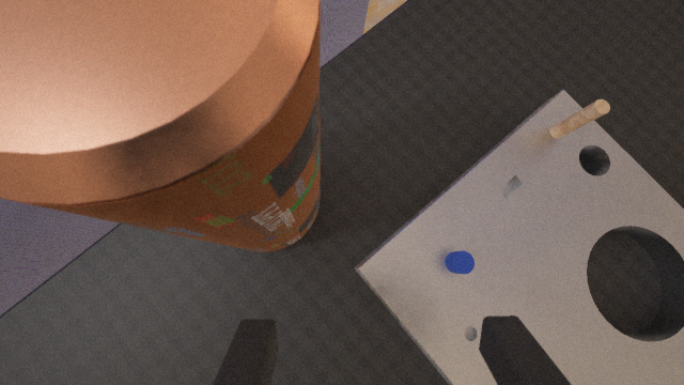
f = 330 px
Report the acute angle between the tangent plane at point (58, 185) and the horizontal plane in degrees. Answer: 45 degrees
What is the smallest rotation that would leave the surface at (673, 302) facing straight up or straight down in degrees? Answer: 90 degrees
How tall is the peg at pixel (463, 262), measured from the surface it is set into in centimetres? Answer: 0.8 cm
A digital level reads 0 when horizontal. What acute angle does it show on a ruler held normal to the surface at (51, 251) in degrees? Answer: 0 degrees
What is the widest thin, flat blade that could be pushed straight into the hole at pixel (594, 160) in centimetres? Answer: 1.7 cm
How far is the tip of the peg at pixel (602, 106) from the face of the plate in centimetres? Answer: 2.8 cm
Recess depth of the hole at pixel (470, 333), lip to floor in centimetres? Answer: 0.4 cm
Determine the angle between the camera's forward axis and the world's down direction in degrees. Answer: 13 degrees
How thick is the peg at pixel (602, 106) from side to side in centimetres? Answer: 0.7 cm
